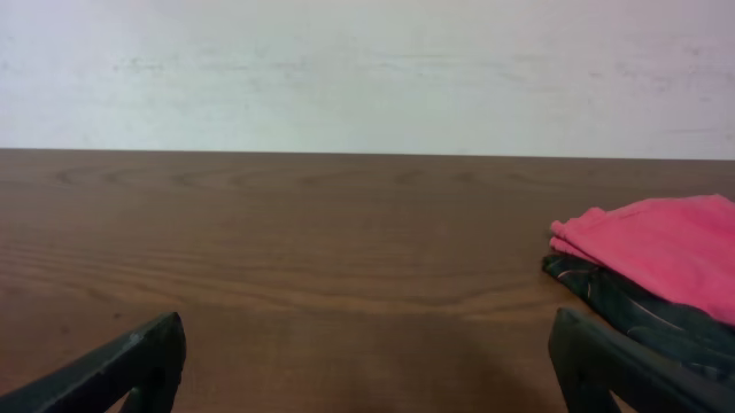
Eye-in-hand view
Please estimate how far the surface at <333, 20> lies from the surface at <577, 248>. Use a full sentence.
The Euclidean distance from the surface at <333, 20> to the surface at <577, 248> measures 42.4cm.

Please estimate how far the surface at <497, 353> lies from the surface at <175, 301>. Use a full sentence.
The Euclidean distance from the surface at <497, 353> to the surface at <175, 301> measures 27.8cm.

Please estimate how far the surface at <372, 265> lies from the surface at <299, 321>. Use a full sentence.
The Euclidean distance from the surface at <372, 265> to the surface at <299, 321> measures 9.4cm.

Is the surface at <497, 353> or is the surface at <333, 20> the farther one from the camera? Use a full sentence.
In this photo, of the surface at <497, 353> and the surface at <333, 20>, the more distant one is the surface at <333, 20>.

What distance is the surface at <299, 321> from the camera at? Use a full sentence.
From where the picture was taken, the surface at <299, 321> is about 31.1cm away.

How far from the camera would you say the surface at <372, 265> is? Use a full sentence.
In camera coordinates, the surface at <372, 265> has a depth of 37.1cm.

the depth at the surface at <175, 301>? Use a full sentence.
In this image, the depth of the surface at <175, 301> is roughly 33.3cm.

